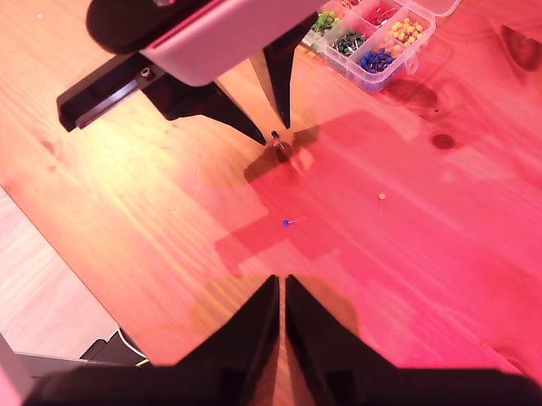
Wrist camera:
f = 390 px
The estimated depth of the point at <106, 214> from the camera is 27.4 centimeters.
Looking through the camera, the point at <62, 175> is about 29.1 centimeters away.
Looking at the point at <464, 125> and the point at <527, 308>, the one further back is the point at <464, 125>.
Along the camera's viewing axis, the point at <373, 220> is 24.0 centimeters out.
